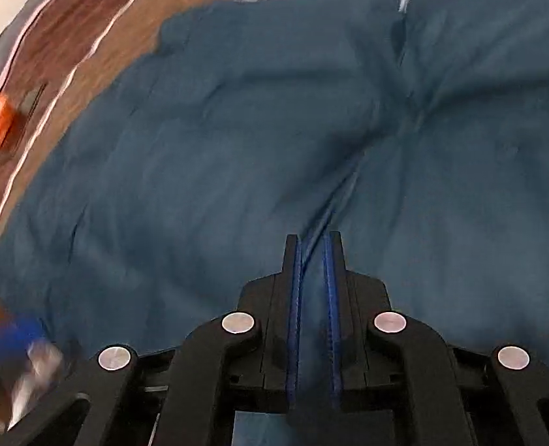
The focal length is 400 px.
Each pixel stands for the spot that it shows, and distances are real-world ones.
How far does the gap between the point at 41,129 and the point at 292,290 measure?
57.5 cm

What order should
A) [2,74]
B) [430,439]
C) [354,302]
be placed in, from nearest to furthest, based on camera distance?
[430,439] < [354,302] < [2,74]

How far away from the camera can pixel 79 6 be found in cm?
66.7

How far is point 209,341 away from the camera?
77 mm

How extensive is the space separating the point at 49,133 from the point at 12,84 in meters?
0.307

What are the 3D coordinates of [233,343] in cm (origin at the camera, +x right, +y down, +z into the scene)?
(-0.8, 2.4, 7.7)

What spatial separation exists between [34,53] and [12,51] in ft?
0.367

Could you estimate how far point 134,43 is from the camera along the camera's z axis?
1.674 ft

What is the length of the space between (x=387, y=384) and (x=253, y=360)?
2.7 centimetres

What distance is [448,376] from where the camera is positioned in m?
0.064

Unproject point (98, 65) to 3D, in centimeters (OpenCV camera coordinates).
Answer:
(-27.7, -22.8, 53.4)

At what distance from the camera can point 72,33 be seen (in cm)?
63.5

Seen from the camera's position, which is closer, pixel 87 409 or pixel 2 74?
pixel 87 409

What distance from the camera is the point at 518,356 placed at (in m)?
0.066

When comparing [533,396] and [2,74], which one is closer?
[533,396]

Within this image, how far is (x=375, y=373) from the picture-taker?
7.3 centimetres

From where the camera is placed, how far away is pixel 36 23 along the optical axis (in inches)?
27.32

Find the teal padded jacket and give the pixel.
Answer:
(448,157)
